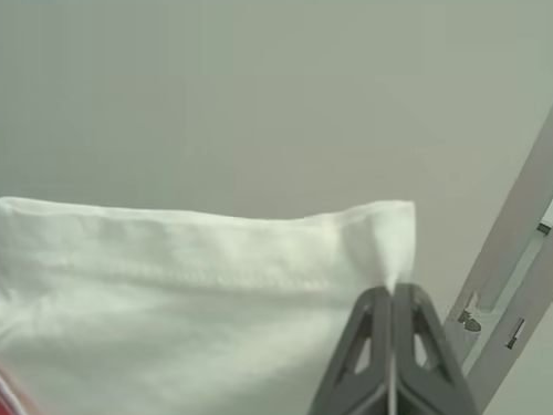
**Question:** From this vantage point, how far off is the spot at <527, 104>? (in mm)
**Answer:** 416 mm.

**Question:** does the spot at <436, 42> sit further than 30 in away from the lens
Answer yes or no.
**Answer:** No.

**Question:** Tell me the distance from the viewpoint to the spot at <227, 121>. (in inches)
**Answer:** 22.3 in.

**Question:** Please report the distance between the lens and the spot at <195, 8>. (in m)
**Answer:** 0.560 m.

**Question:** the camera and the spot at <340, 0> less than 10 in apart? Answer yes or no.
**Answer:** No.

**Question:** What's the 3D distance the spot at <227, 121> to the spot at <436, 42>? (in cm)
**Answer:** 22.1 cm.

